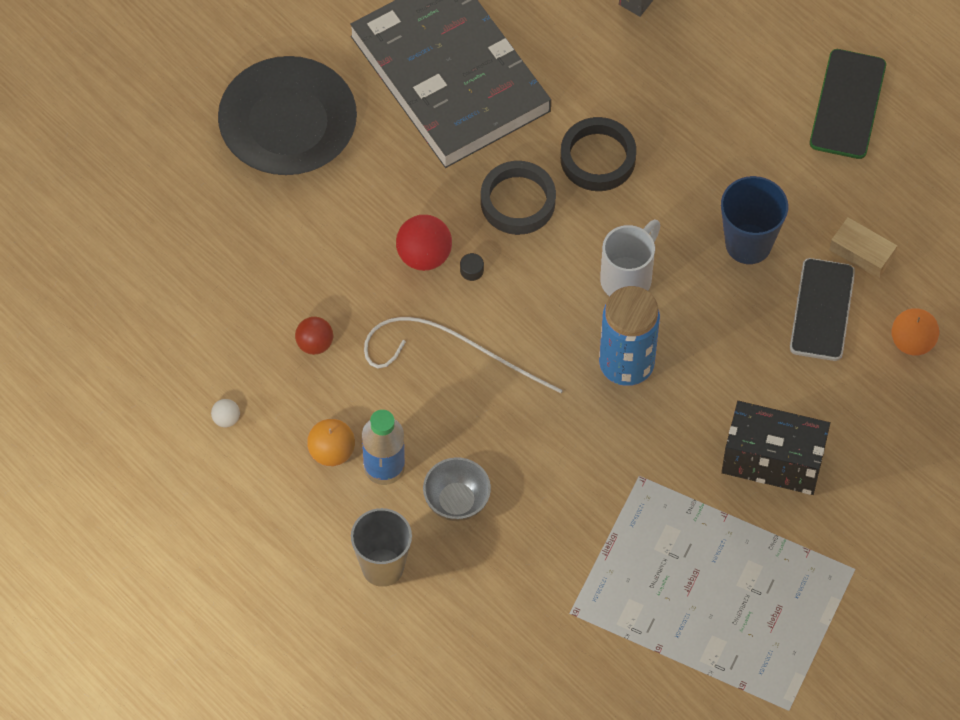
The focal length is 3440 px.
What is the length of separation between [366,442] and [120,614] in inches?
14.67

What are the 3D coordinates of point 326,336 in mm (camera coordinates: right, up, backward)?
(-196, 30, -4407)

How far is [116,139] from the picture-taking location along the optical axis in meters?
4.586

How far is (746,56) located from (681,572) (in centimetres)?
76.7

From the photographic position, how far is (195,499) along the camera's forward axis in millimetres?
4346

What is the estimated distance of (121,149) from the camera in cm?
457.9

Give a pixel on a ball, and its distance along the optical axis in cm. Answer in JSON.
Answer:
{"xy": [314, 335], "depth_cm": 440.1}

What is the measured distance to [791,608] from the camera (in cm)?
428.3

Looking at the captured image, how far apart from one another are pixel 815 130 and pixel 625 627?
2.497 ft

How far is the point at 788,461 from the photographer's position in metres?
4.290

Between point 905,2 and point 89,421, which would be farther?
point 905,2

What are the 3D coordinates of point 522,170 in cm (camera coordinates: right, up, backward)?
(5.6, 25.0, -454.6)

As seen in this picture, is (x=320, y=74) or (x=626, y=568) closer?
(x=626, y=568)

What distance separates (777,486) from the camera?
4.357 meters

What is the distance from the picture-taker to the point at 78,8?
15.353 ft

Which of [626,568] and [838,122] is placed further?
[838,122]

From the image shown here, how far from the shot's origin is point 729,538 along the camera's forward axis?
170.31 inches

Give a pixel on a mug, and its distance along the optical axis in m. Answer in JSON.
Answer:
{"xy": [628, 257], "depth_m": 4.504}

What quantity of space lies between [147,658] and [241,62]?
869 mm
